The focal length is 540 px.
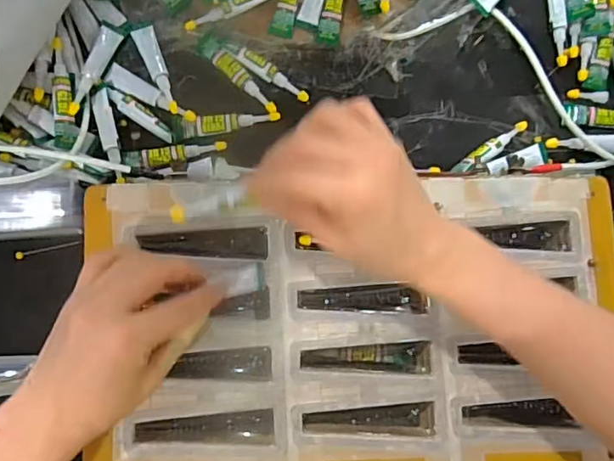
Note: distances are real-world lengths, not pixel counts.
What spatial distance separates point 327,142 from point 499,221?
17.6 centimetres

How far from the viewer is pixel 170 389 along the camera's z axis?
358mm

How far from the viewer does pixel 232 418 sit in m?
0.36

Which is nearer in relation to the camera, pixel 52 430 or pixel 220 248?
pixel 52 430

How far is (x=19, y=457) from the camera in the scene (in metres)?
0.27

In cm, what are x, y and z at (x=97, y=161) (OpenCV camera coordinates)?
(-16.0, -5.2, 39.8)

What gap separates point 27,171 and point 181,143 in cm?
11.7

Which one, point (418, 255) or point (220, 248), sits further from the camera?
point (220, 248)

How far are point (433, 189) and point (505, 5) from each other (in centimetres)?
20.0

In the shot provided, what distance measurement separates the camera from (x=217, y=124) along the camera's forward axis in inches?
16.40

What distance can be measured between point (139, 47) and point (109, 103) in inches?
2.10

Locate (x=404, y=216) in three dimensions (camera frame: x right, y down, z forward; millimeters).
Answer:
(54, -7, 310)

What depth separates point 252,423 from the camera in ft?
1.19

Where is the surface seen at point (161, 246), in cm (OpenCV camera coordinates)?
(-10.5, 1.2, 37.9)

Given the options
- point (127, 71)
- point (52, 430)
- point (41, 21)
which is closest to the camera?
point (52, 430)

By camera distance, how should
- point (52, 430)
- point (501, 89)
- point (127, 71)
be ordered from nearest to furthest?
point (52, 430), point (127, 71), point (501, 89)

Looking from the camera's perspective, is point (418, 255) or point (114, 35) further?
point (114, 35)

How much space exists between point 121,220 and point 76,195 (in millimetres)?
43

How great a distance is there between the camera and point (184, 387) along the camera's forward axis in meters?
0.36

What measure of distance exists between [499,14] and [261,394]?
1.200ft

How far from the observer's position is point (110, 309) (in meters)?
0.28

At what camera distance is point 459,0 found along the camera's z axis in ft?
1.54

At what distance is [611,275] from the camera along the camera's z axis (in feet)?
1.38
